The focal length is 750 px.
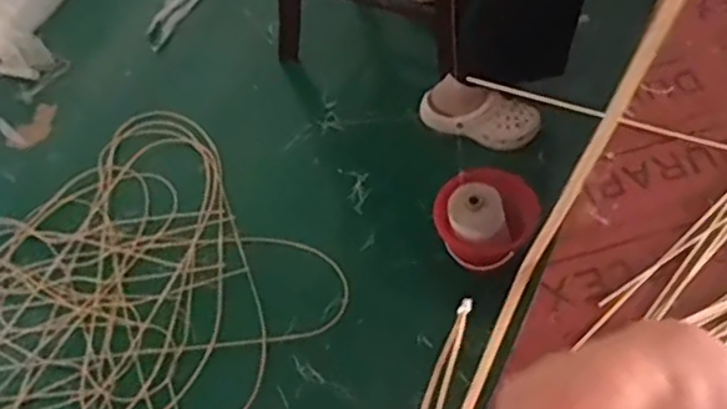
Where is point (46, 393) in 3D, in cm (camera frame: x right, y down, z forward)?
(-57.6, 35.0, 141.0)

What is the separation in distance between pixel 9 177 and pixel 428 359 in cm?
110.7

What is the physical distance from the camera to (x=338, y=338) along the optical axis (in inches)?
55.91

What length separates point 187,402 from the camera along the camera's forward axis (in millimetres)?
1356

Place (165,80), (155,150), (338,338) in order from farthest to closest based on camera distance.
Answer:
(165,80)
(155,150)
(338,338)

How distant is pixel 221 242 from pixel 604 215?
0.980m

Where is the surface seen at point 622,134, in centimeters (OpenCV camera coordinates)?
(27.6, -7.4, 77.5)

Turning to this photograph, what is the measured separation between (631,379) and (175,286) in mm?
1399

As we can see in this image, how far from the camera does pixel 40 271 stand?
153.7 cm

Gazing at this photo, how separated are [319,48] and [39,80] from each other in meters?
0.649

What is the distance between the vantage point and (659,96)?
79.6 centimetres

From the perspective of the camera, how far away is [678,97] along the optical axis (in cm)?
79.4

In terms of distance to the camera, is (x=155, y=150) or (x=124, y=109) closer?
(x=155, y=150)

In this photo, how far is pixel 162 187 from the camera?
1660 millimetres

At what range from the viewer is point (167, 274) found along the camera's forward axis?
4.970 feet

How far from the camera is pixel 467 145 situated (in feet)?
5.206

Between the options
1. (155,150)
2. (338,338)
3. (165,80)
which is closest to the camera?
(338,338)

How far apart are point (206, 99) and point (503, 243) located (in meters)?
0.885

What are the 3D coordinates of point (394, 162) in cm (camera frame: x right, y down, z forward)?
(7.3, -8.8, 162.0)

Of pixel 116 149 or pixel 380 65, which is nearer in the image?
pixel 116 149

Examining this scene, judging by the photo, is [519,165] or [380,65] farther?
[380,65]

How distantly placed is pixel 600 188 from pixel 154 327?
0.979 m

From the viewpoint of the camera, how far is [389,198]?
5.215 ft
